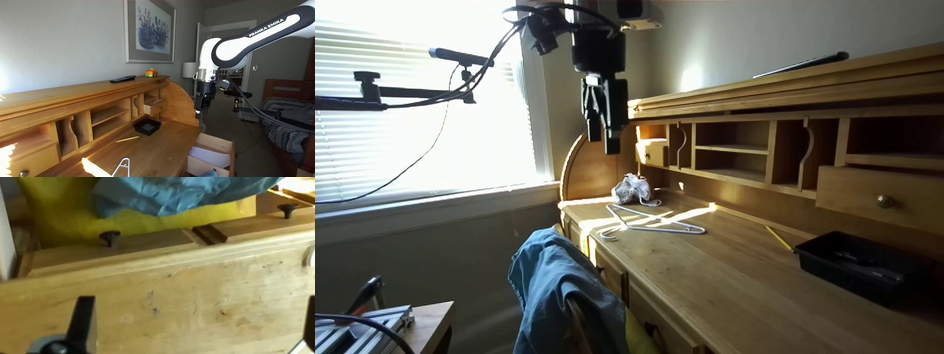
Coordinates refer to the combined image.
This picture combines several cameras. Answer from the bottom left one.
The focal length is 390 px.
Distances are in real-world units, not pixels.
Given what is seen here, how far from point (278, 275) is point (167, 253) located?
5.75 inches

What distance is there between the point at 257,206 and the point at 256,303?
0.707 feet

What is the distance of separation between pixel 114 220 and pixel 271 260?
287 millimetres

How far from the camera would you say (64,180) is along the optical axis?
26.43 inches

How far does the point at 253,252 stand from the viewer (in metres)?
0.49

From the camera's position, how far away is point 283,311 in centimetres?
53.1

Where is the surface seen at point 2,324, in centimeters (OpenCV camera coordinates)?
(-18.4, 7.1, 45.2)

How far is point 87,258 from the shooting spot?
1.671 feet

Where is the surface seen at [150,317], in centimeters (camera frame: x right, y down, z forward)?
(-0.9, 6.5, 49.0)

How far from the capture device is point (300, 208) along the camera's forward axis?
625 millimetres

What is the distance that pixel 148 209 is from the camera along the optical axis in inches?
19.96

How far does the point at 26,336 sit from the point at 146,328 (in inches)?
5.80

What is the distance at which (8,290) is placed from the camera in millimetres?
442

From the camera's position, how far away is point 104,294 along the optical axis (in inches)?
18.34

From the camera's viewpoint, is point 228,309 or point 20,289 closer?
point 20,289

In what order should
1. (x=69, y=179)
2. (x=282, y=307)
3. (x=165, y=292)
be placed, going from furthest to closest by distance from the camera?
(x=69, y=179) → (x=282, y=307) → (x=165, y=292)

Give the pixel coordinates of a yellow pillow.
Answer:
(64, 207)

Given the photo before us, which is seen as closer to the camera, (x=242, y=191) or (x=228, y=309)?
(x=242, y=191)
